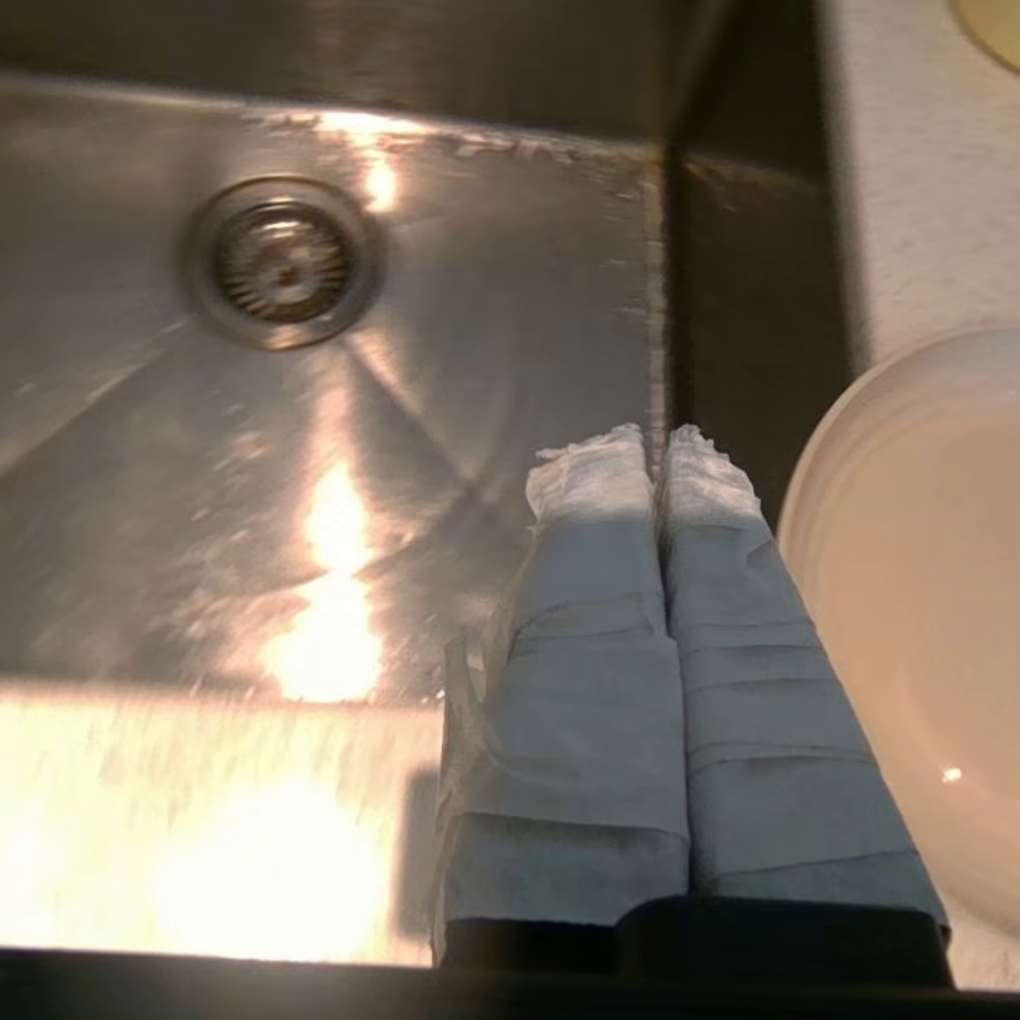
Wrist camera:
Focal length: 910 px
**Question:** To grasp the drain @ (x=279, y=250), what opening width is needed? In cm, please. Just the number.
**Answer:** 10.9

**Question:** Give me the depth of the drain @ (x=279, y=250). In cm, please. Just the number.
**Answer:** 54.9

